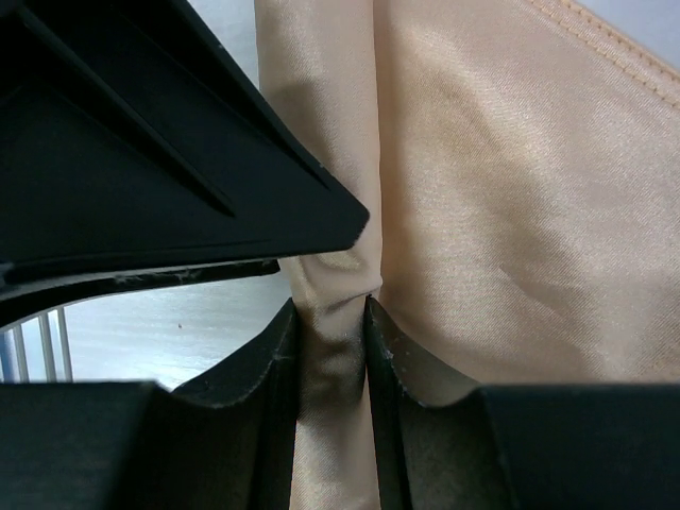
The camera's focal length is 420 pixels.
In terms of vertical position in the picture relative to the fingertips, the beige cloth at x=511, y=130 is further up.
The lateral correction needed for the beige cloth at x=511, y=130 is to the right.
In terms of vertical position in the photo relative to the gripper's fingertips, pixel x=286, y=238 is further up.
